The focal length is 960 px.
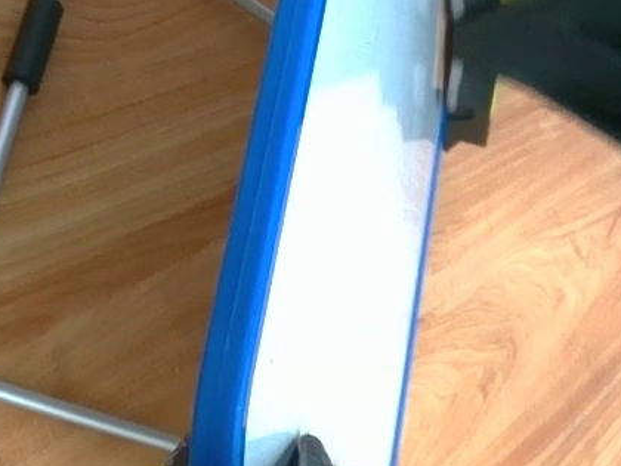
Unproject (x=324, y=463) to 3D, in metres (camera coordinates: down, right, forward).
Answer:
(0.032, 0.002, 0.132)

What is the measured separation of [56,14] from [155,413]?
11.4 cm

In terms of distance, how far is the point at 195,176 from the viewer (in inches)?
11.88

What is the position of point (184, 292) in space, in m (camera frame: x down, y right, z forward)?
(0.018, -0.039, 0.289)

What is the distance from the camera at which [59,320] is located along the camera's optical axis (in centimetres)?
25.7

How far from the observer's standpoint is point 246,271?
0.117 m

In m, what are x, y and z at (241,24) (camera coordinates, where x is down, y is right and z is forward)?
(-0.069, -0.024, 0.329)

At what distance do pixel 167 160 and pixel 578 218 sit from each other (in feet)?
0.792

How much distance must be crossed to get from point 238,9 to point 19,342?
0.464 feet

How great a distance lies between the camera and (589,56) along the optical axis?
0.284 m

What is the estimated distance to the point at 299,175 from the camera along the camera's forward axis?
0.126 metres

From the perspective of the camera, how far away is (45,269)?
0.257 metres

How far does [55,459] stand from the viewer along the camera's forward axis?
24.7cm

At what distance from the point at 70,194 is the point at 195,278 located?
1.88 inches

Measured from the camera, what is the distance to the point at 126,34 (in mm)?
294

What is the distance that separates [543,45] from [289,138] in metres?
0.185

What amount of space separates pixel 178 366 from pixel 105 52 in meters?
0.095

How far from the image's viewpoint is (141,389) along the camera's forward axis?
0.887ft
